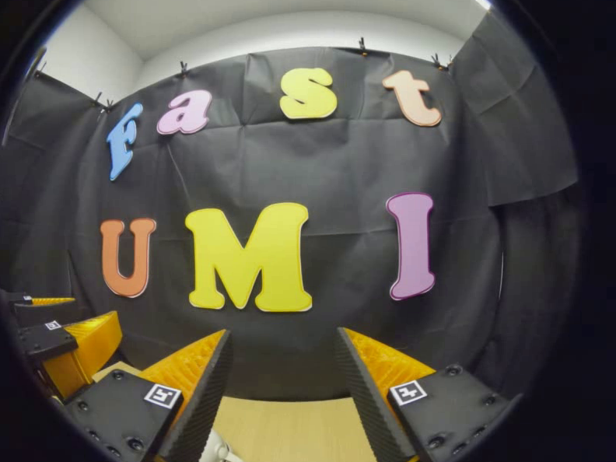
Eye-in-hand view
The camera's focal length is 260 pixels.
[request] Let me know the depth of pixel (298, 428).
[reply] 19.1 inches.
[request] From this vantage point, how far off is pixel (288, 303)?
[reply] 24.3 inches.
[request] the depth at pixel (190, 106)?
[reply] 27.1 inches.
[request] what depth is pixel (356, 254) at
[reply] 24.6 inches.
